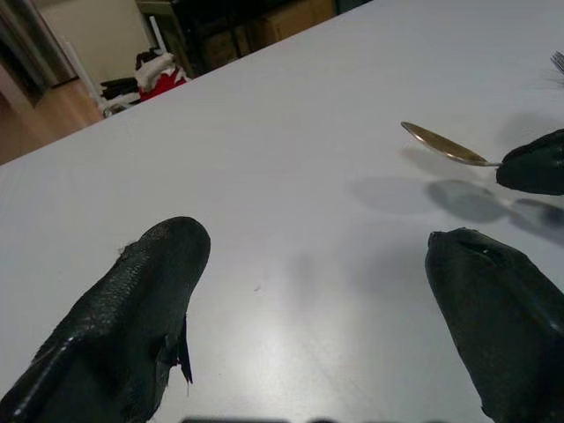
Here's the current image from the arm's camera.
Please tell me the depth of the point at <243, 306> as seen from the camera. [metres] 0.215
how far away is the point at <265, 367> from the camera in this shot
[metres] 0.183
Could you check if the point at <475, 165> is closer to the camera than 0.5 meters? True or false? True.
